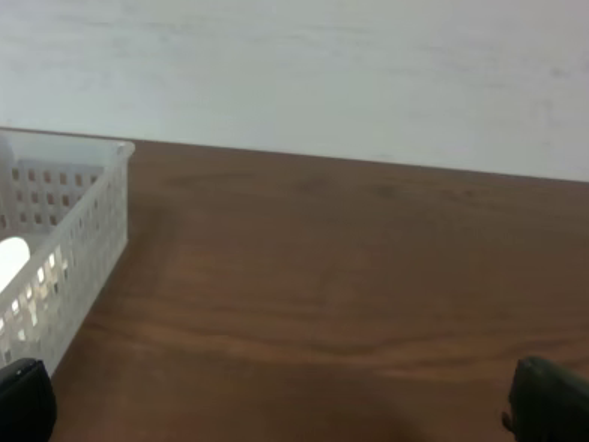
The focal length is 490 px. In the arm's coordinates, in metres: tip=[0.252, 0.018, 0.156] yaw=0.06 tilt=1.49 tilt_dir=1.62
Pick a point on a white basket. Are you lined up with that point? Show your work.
White basket: at (30, 185)
Spot straight below the gripper: below the image
Error right in the image ≈ -0.196 m
Error up in the image ≈ 0.297 m
Image right, in the arm's axes = (cos(yaw), sin(yaw)) = (cos(0.06), sin(0.06)) = (0.998, 0.060)
Image up, in the arm's axes = (-sin(yaw), cos(yaw)) = (-0.060, 0.998)
Move = error right × image right + error up × image up = -0.196 × (0.998, 0.060) + 0.297 × (-0.060, 0.998) = (-0.213, 0.285) m
Target = tip + move = (0.252, 0.018) + (-0.213, 0.285) = (0.039, 0.303) m
Length of the move = √((-0.213)² + 0.285²) = 0.356 m
Lined up (within 0.02 m)? 0.356 ≥ 0.02, so no
